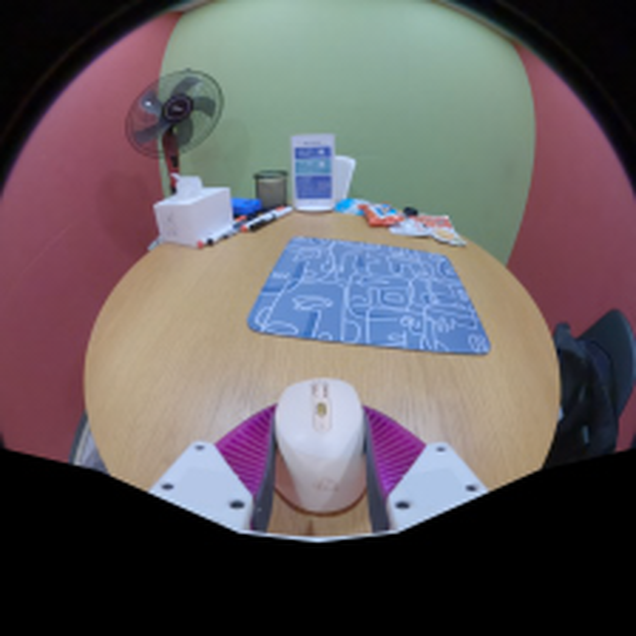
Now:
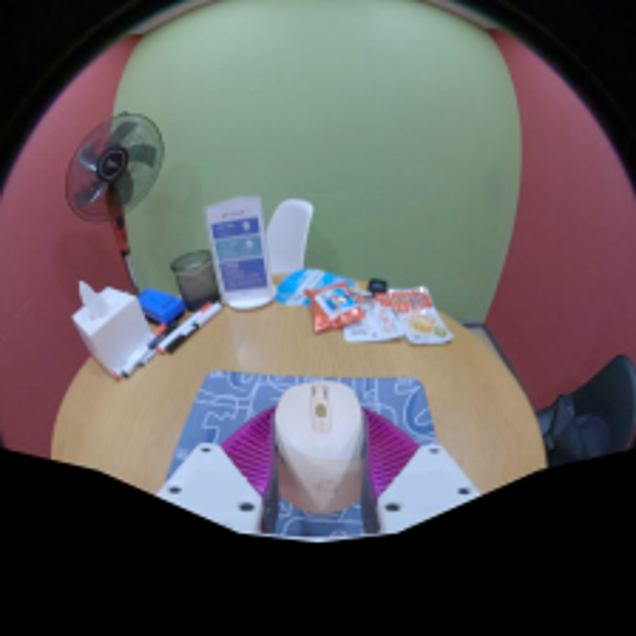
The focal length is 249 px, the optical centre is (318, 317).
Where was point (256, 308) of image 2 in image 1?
[321, 212]
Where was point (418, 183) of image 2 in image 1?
[442, 155]
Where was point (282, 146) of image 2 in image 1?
[326, 112]
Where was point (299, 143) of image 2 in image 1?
[341, 111]
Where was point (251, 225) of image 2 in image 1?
[325, 152]
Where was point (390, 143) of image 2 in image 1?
[419, 120]
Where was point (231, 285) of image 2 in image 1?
[302, 194]
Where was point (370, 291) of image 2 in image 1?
[405, 213]
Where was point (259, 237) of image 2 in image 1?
[330, 160]
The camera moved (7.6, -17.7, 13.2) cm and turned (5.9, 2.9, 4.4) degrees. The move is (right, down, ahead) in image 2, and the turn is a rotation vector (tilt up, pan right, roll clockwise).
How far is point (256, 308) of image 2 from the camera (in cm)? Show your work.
Same point in image 1: (321, 212)
Lens distortion: too large to triangulate
Depth ≈ 46.9 cm
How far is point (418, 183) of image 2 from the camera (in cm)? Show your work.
Same point in image 1: (442, 155)
Lens distortion: too large to triangulate
Depth ≈ 100.7 cm
